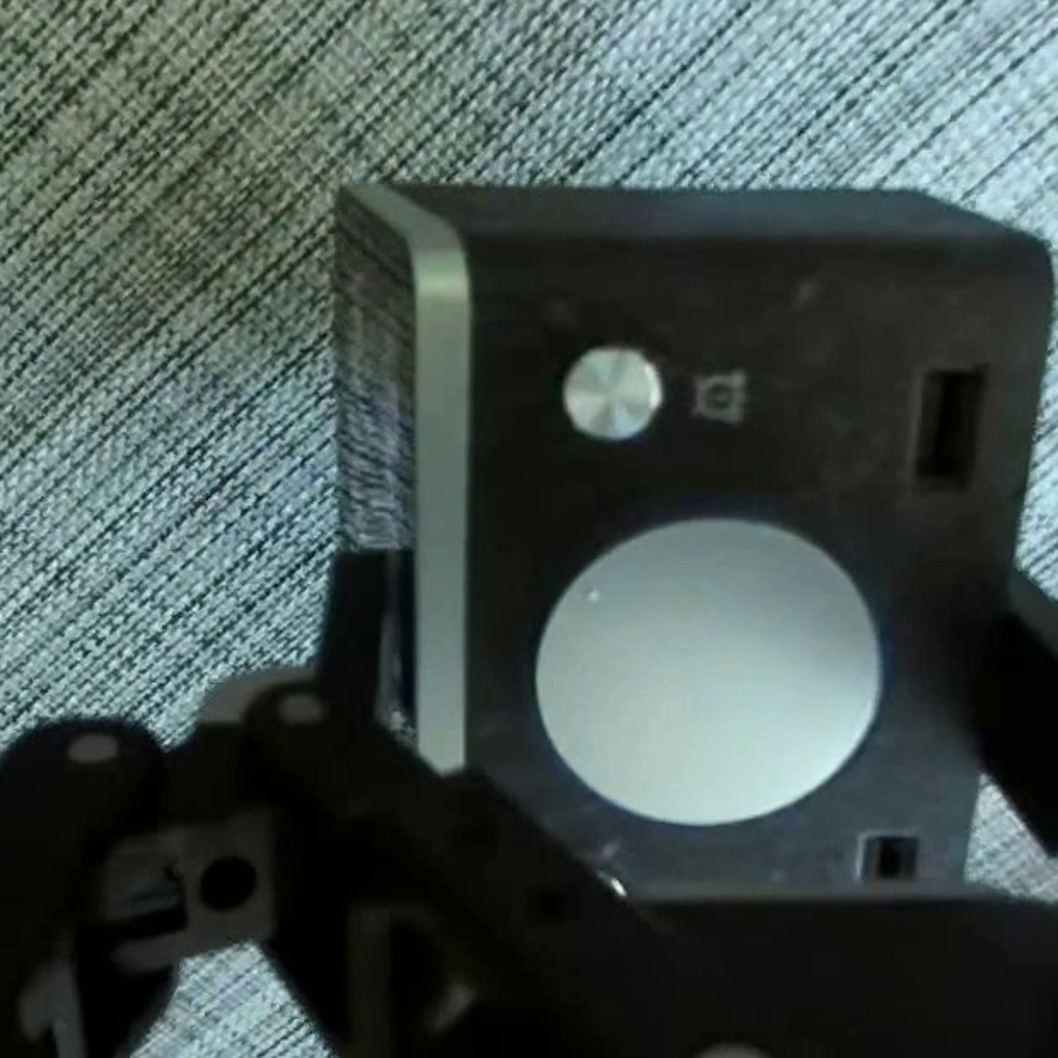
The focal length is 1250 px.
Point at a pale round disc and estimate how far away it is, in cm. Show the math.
Position in the image: (710, 671)
Edge pixels: (534, 672), (881, 672)
Span in pixels = 881 - 534 = 347 px
Real span ~ 4.0 cm
Distance = focal length * real span / span in pixels = 1250 * 4.0 / 347 = 14.4 cm
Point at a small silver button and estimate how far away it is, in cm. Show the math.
Position in the image: (613, 391)
Edge pixels: (562, 394), (662, 394)
Span in pixels = 662 - 562 = 100 px
Real span ~ 1.1 cm
Distance = focal length * real span / span in pixels = 1250 * 1.1 / 100 = 13.8 cm
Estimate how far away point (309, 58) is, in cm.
20.7
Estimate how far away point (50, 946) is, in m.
0.09
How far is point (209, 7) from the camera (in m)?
0.20
